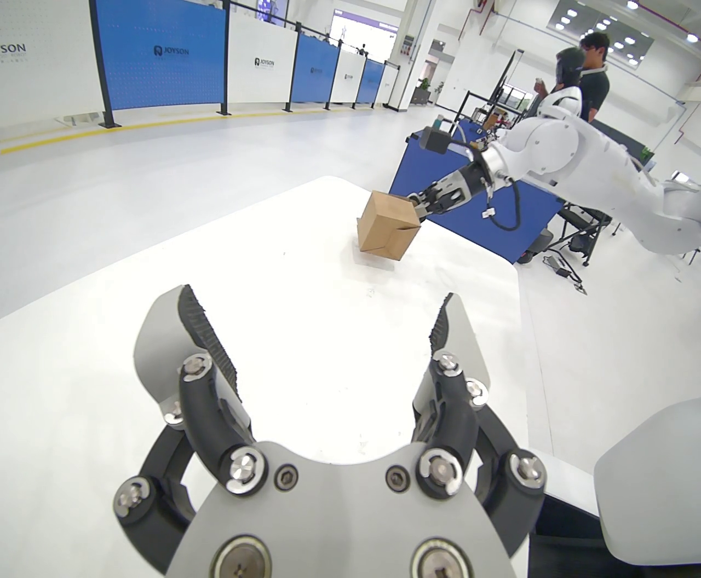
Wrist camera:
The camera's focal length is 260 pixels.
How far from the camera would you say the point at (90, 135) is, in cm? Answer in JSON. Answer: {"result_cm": 204.4}
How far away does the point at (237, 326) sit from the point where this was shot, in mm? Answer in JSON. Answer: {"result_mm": 335}
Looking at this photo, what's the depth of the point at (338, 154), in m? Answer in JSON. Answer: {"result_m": 3.288}
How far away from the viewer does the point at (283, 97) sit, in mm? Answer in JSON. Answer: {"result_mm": 4059}
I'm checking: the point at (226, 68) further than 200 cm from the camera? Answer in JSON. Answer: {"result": true}
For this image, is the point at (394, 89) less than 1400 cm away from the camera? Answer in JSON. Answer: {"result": true}
